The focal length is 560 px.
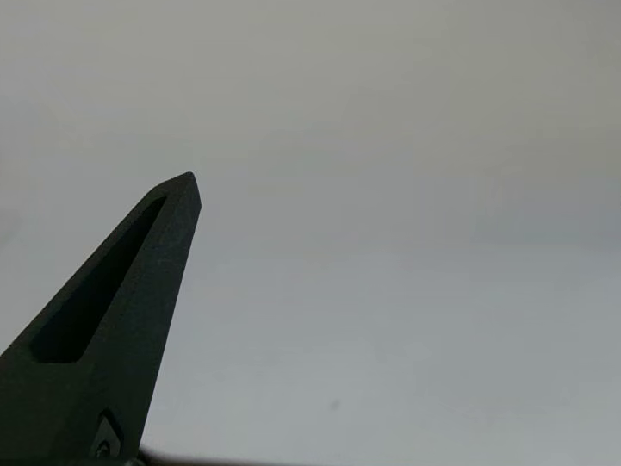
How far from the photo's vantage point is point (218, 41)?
1.779 feet

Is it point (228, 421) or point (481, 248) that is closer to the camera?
point (228, 421)

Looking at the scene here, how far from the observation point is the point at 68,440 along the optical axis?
71mm

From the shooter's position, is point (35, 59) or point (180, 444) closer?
point (180, 444)

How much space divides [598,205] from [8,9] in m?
0.589

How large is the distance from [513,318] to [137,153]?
30.2 cm

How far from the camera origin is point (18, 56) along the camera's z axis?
52.7 centimetres

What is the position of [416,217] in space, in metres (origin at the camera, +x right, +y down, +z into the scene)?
(0.077, -0.011, 0.395)

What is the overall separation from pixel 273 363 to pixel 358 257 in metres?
0.092

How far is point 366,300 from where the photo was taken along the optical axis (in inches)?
13.81

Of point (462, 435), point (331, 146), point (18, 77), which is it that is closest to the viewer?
point (462, 435)

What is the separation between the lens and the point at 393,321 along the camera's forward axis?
340mm

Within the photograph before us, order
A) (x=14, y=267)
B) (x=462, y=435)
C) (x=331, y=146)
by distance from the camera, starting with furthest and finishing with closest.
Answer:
(x=331, y=146) > (x=14, y=267) > (x=462, y=435)

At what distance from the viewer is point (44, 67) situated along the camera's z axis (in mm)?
515

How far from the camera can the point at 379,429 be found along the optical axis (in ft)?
0.982

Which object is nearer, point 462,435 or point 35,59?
point 462,435

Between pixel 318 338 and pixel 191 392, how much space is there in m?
0.077

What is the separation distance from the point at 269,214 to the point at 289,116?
0.111 m

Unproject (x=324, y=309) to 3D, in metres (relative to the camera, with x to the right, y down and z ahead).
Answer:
(0.010, 0.047, 0.347)

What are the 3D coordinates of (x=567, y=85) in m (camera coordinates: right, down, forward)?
(0.241, -0.138, 0.496)

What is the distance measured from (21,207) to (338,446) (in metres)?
0.276

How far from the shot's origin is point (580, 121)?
462 millimetres

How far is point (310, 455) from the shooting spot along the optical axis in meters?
0.291
